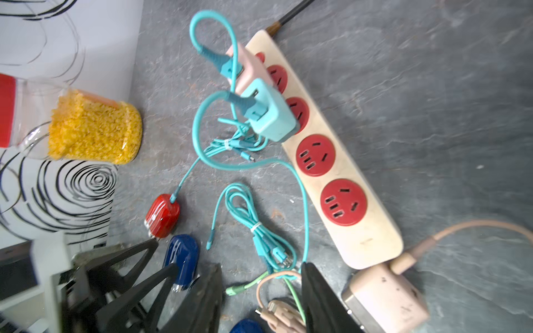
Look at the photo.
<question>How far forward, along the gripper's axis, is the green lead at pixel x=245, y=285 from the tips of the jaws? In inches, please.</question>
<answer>3.4 in.</answer>
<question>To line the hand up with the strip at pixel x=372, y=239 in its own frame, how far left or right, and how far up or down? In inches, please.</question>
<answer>3.4 in to the right, 1.0 in down.</answer>
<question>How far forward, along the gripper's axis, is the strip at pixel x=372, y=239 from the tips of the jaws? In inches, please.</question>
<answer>1.7 in.</answer>
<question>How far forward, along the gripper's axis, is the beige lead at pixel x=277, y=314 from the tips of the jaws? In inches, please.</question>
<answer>1.7 in.</answer>
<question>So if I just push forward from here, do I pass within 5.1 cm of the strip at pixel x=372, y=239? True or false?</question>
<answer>False.</answer>
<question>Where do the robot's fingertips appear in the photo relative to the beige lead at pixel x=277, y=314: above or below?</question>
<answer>Above.</answer>
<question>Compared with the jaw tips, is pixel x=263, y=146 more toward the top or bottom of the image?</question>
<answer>Top.</answer>
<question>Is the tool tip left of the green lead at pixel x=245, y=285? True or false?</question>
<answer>False.</answer>
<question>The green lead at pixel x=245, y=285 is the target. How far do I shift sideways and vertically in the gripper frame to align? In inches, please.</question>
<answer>0.8 in to the left, 5.7 in down.</answer>
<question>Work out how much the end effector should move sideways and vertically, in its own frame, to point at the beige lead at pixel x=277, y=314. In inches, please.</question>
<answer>0.6 in to the right, 4.7 in down.</answer>
